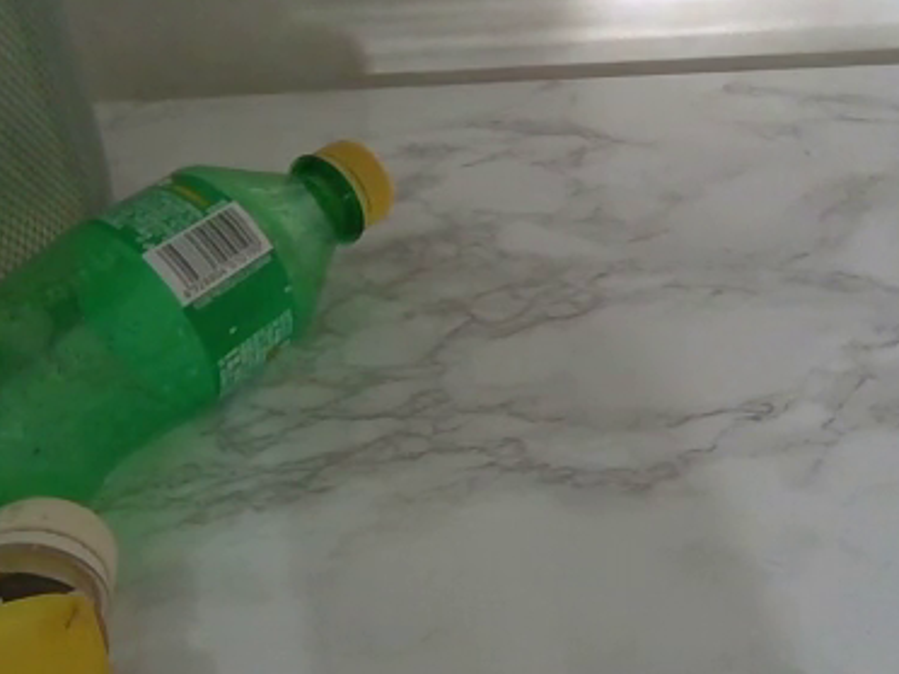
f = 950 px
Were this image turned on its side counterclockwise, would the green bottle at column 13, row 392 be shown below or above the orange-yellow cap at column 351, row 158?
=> Below
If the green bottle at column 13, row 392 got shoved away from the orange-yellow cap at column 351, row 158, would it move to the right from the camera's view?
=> No
